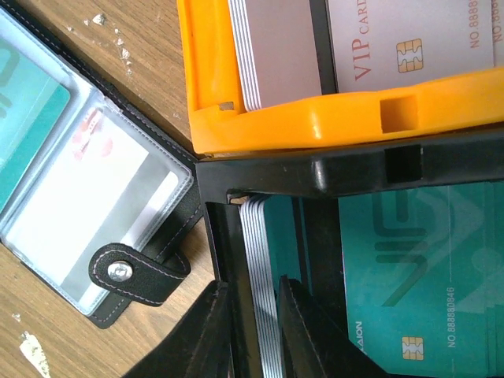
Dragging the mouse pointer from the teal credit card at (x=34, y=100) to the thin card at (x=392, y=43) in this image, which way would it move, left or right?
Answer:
Right.
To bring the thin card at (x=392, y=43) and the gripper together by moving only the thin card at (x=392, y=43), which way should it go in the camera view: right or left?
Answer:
Left.
